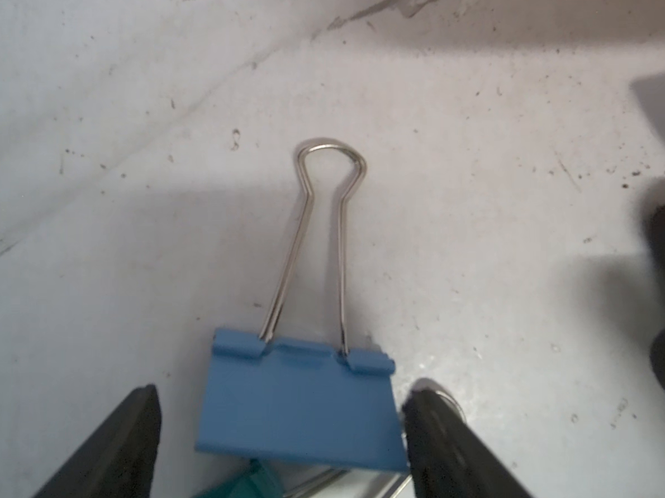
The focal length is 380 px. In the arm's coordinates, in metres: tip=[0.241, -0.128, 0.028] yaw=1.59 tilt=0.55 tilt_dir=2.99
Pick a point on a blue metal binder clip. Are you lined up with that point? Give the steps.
Blue metal binder clip: pixel (299, 401)
Going straight down, the gripper lands at: (289, 409)
Error right in the picture ~ 0.002 m
Error up in the picture ~ 0.002 m
Picture right, in the arm's axes = (cos(yaw), sin(yaw)) = (cos(1.59), sin(1.59)) = (-0.019, 1.000)
Picture up, in the arm's axes = (-sin(yaw), cos(yaw)) = (-1.000, -0.019)
Move = error right * picture right + error up * picture up = 0.002 * (-0.019, 1.000) + 0.002 * (-1.000, -0.019) = (-0.002, 0.002) m
Goal = tip + move = (0.241, -0.128) + (-0.002, 0.002) = (0.239, -0.126) m
Length of the move = sqrt((-0.002)**2 + 0.002**2) = 0.003 m
Lined up (within 0.02 m)? 0.003 < 0.02, so yes
